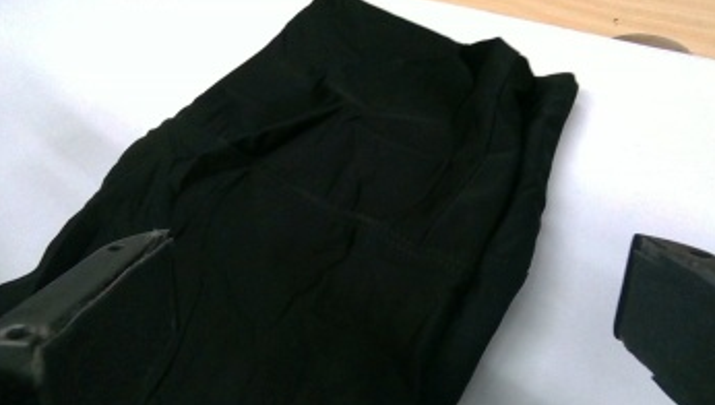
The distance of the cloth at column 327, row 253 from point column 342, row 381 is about 1.8 in.
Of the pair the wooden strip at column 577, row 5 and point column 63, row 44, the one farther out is point column 63, row 44.
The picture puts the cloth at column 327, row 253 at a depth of 6.6 in.
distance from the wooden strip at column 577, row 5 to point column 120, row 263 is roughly 11.7 in
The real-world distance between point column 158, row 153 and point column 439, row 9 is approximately 7.0 in.
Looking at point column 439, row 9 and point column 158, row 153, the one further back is point column 439, row 9.
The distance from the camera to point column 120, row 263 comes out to 2.8 in.
